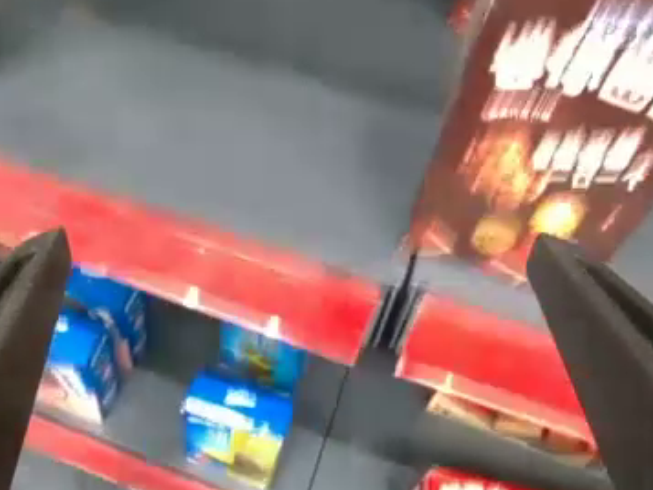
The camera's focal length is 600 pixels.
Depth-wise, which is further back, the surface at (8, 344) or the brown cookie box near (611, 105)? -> The brown cookie box near (611, 105)
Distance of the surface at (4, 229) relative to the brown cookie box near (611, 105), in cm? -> 30.5 centimeters
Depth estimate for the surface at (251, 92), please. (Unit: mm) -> 382 millimeters
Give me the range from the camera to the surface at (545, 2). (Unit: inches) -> 8.6 inches
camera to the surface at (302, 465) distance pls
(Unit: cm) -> 64.7 centimeters
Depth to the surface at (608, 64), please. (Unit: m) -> 0.232 meters
